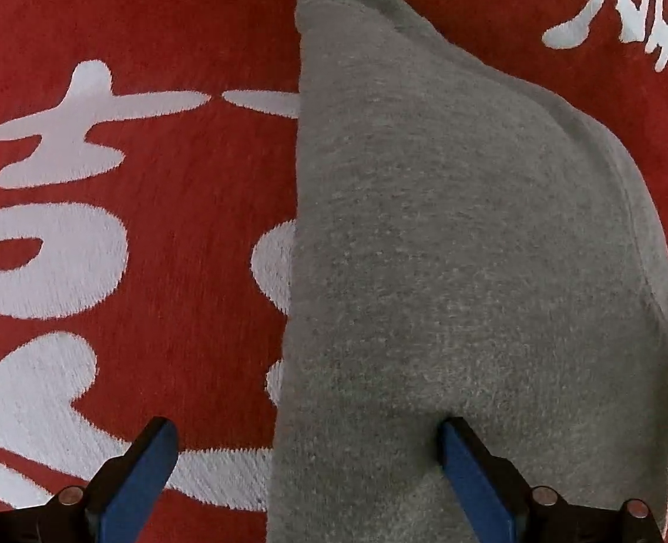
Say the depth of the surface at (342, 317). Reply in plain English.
0.117 m, roughly.
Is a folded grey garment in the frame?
yes
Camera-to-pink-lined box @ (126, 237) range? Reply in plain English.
I don't see a pink-lined box.
